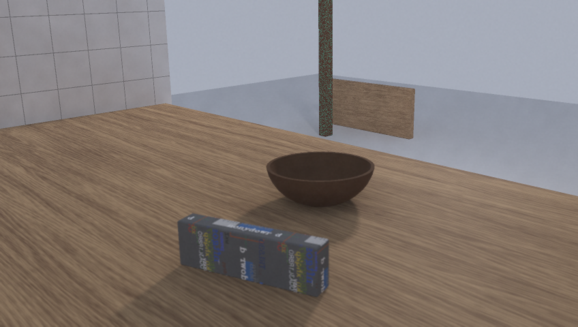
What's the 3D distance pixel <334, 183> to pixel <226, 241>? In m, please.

0.129m

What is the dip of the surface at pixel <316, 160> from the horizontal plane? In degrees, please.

69°

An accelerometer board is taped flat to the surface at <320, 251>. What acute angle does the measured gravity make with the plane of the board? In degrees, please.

1°

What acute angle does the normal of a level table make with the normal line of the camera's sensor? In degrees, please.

74°

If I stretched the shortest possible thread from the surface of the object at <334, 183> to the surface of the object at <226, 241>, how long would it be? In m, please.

0.100m

